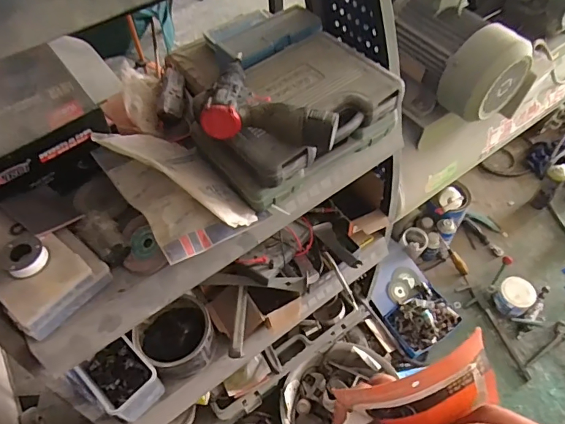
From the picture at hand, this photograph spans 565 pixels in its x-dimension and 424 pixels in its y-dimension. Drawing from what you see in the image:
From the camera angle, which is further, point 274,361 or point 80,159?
point 274,361

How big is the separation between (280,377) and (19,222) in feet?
2.664

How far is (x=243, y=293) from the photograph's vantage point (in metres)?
0.961

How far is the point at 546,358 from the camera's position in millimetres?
1411

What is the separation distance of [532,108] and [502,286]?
63.8cm

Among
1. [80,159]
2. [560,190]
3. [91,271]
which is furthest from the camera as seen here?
[560,190]

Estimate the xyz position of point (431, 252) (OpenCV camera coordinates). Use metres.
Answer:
(0.537, 0.144, 1.599)

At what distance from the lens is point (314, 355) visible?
1.296m

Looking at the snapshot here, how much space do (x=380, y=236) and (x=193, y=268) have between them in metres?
0.566

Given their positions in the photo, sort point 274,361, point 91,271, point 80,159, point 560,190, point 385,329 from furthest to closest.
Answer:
point 560,190, point 385,329, point 274,361, point 80,159, point 91,271

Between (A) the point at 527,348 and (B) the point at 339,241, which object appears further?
(A) the point at 527,348

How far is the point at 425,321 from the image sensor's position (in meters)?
1.418

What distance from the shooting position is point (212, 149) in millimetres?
744

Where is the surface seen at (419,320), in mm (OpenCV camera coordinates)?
(439, 349, 1424)

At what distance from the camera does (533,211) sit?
5.768ft

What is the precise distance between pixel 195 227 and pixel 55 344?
0.249m

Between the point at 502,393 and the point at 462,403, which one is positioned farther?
the point at 502,393

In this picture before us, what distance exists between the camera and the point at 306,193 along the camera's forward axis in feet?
2.509

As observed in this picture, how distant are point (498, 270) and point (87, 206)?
1398 millimetres

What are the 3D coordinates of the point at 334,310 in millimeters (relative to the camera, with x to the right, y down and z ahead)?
(156, 298, 1336)

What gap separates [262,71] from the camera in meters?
0.760

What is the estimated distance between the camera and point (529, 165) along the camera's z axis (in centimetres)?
187.0

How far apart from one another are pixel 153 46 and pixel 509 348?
1913mm
